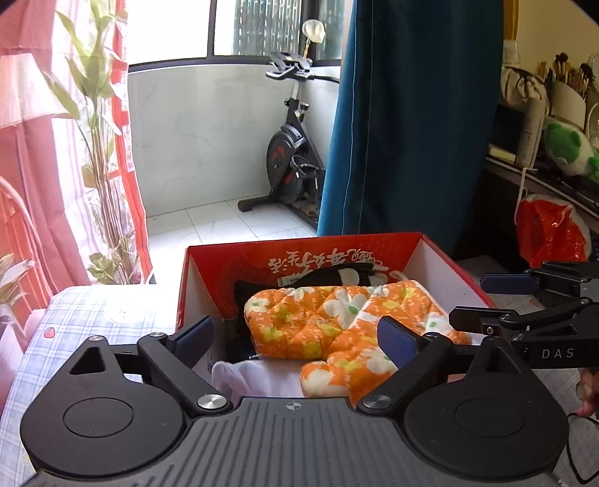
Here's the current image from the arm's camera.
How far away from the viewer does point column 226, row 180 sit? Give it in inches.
Point column 226, row 180 sits about 75.2 inches away.
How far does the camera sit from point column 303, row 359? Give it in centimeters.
Around 22.3 centimeters.
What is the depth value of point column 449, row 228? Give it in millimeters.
Close to 498 millimeters.
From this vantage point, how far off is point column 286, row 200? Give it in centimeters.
I'd estimate 179.0 centimeters.
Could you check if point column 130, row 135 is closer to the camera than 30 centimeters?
no
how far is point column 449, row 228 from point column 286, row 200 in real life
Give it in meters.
Around 1.373 meters, point to point.
